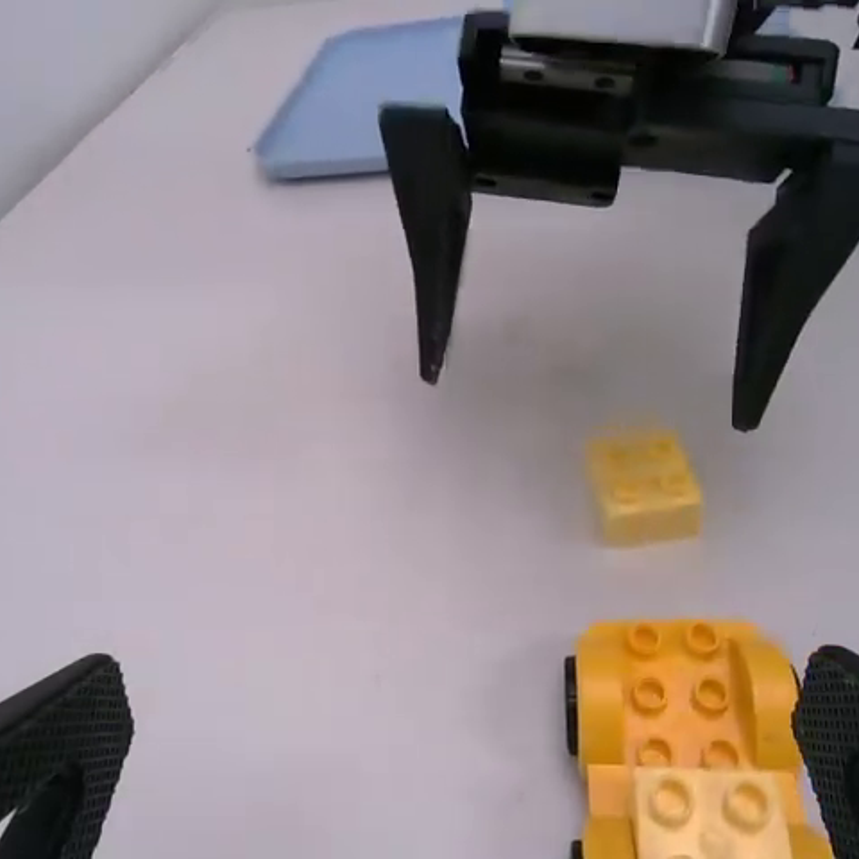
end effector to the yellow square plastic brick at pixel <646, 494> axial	13.4cm
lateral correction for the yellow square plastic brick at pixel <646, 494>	right
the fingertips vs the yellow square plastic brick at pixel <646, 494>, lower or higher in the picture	lower
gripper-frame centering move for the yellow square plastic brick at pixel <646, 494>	6.2cm to the right, then 5.0cm down
